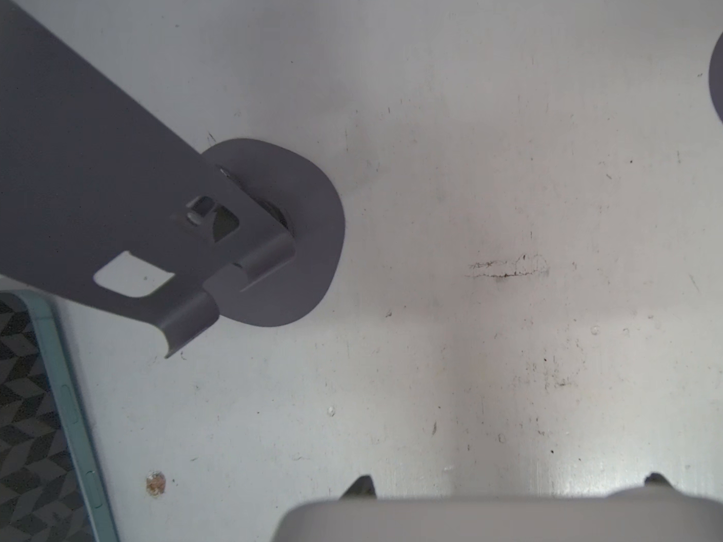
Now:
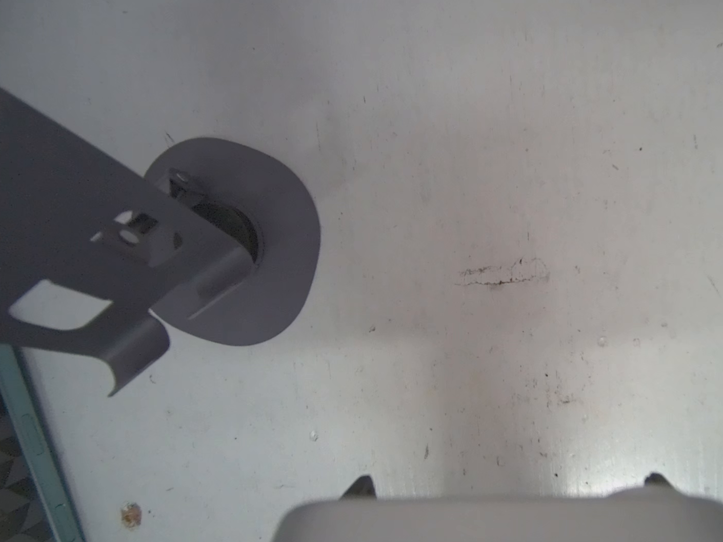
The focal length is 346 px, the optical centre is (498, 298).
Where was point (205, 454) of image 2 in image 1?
[229, 426]
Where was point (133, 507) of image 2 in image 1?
[158, 476]
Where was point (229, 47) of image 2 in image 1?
[270, 60]
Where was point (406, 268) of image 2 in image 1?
[421, 261]
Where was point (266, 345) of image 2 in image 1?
[291, 326]
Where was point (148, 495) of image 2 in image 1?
[174, 464]
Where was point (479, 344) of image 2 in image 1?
[485, 330]
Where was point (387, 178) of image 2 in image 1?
[406, 179]
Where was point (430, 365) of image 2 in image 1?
[441, 349]
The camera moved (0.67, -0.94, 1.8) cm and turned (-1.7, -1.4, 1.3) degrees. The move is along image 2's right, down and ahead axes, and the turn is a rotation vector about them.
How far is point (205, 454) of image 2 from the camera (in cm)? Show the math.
Same point in image 1: (229, 426)
Lens distortion: small, but non-square pixels can throw off triangulation
Depth ≈ 16.2 cm
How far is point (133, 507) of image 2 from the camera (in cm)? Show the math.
Same point in image 1: (158, 476)
Lens distortion: small, but non-square pixels can throw off triangulation
Depth ≈ 16.4 cm
